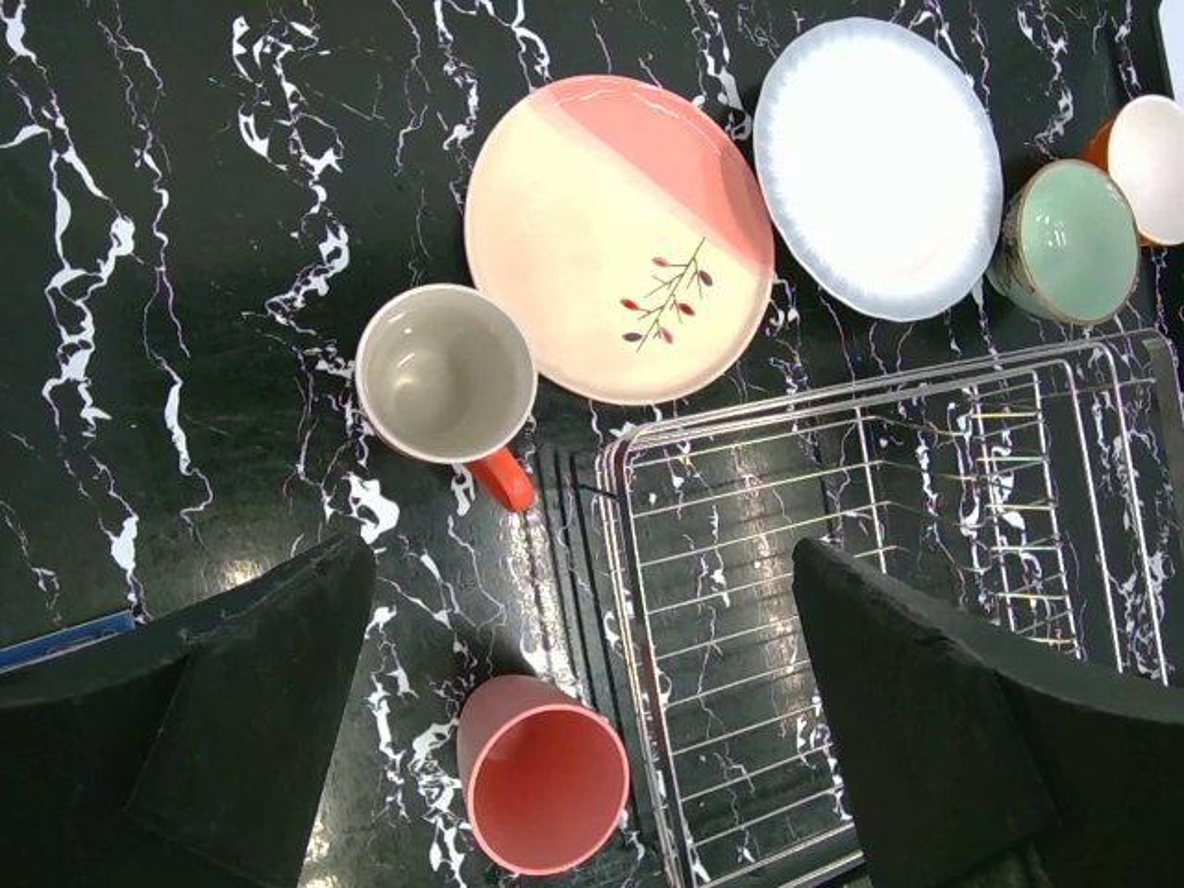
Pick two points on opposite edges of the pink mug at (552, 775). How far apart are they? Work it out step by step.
Actual size ≈ 8.0 cm
Endpoints: (461, 775), (628, 775)
Apparent size = 628 - 461 = 167 px
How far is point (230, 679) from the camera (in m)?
0.09
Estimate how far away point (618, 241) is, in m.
0.46
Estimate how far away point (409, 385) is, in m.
0.41
